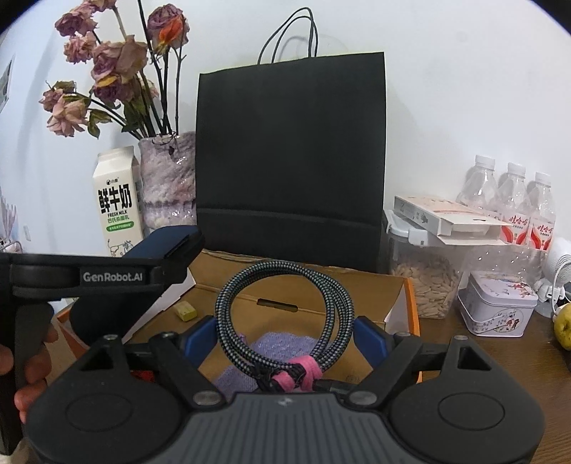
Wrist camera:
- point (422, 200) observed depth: 0.319m.
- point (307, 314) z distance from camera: 0.338m.
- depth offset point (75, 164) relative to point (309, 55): 0.254m.
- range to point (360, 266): 0.308m.
